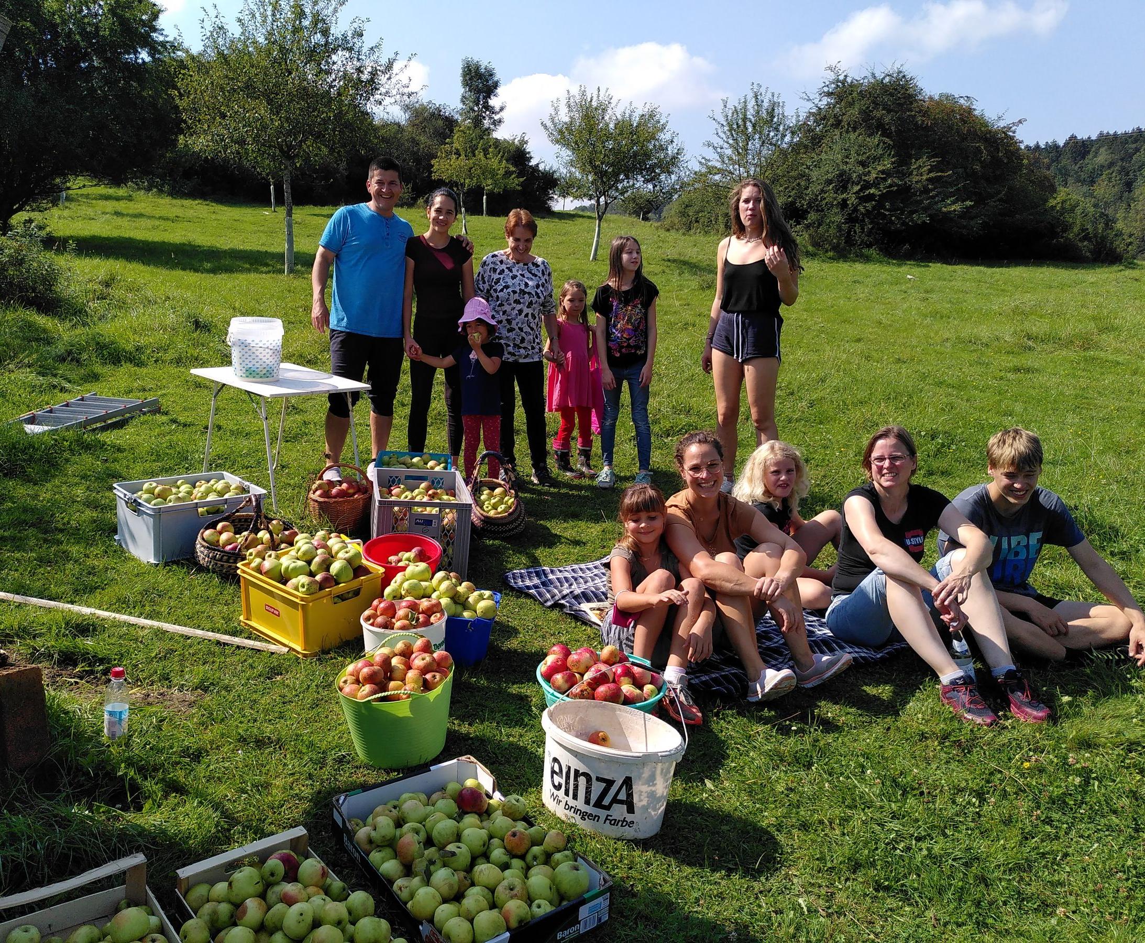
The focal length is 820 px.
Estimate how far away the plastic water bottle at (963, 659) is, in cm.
433.6
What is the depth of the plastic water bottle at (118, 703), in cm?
345.5
